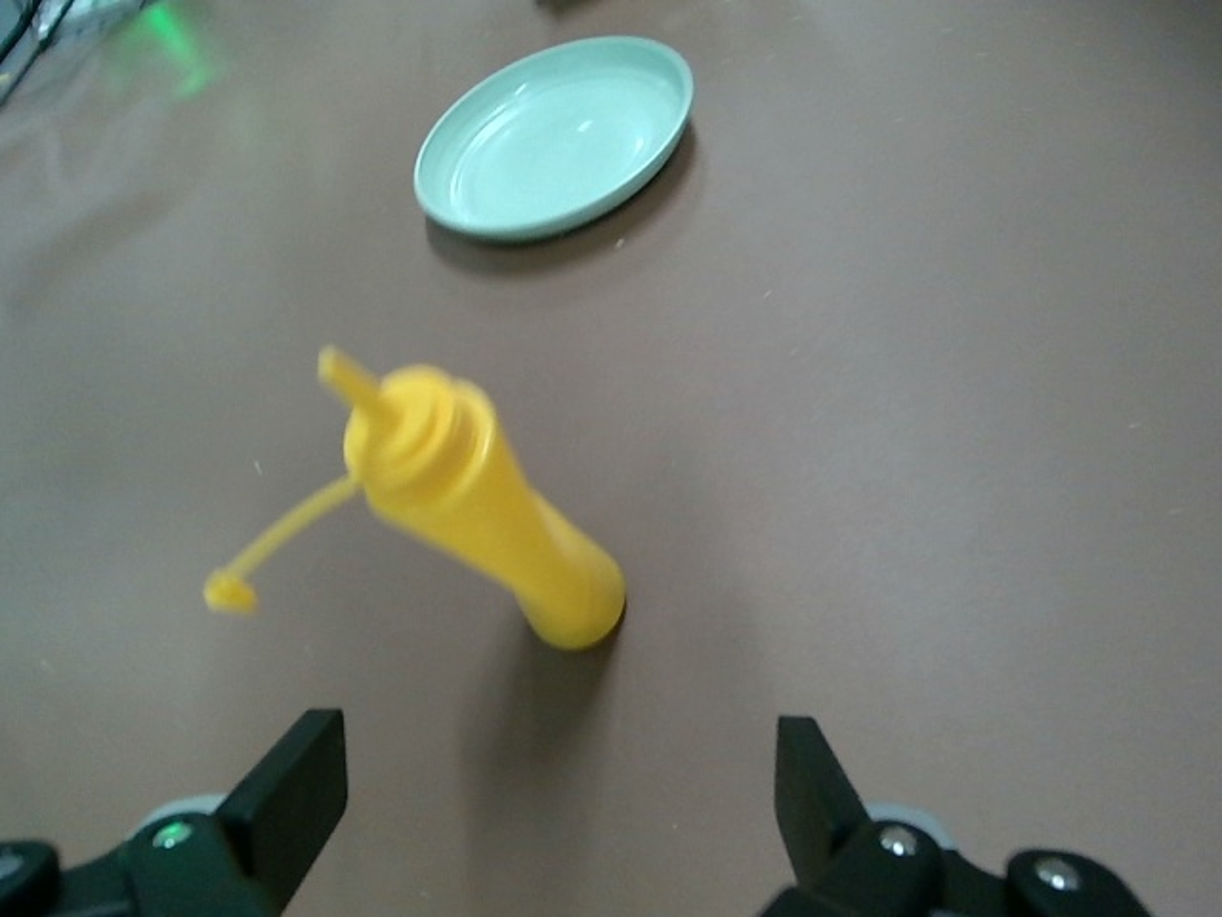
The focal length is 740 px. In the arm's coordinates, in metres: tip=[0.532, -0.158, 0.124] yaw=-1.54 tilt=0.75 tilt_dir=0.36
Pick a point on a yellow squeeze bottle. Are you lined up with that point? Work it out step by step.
Yellow squeeze bottle: pixel (430, 459)
Spot straight below the gripper: (690, 814)
Offset right in the picture ≈ -0.041 m
Offset up in the picture ≈ 0.076 m
Picture right, in the arm's axes = (cos(yaw), sin(yaw)) = (cos(-1.54), sin(-1.54)) = (0.031, -1.000)
Picture up, in the arm's axes = (-sin(yaw), cos(yaw)) = (1.000, 0.031)
Move = offset right * picture right + offset up * picture up = -0.041 * (0.031, -1.000) + 0.076 * (1.000, 0.031) = (0.075, 0.043) m
Goal = tip + move = (0.532, -0.158) + (0.075, 0.043) = (0.607, -0.115) m
Length of the move = sqrt(0.075^2 + 0.043^2) = 0.086 m
Lined up (within 0.02 m)? 0.086 >= 0.02, so no
